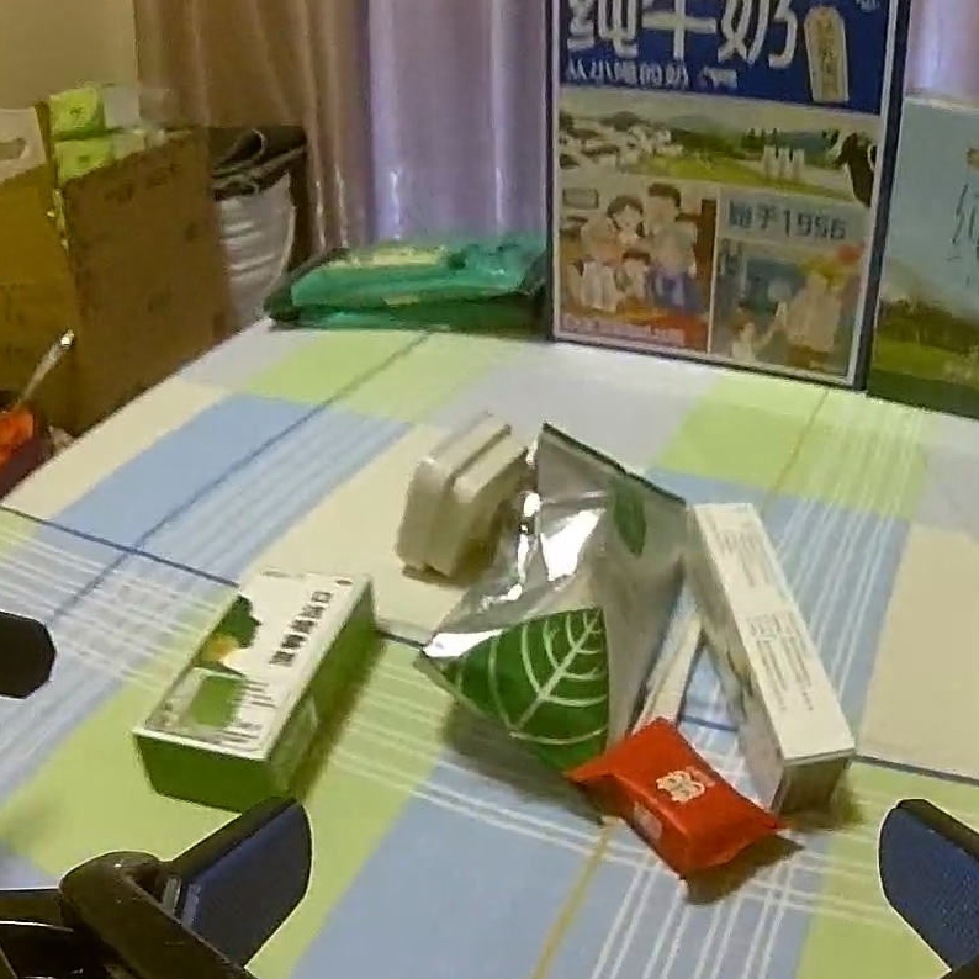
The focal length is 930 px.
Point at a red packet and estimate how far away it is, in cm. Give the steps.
Position in the image: (675, 799)
Opposite edges: (641, 836), (708, 763)
Size in the image = sqrt((708 - 641)^2 + (836 - 763)^2) = 99 px
True size: about 3.4 cm
Depth = focal length * true size / size in the image = 930 * 3.4 / 99 = 31.9 cm
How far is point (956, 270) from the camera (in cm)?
51.3
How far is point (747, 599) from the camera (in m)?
0.337
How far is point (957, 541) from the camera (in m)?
0.451
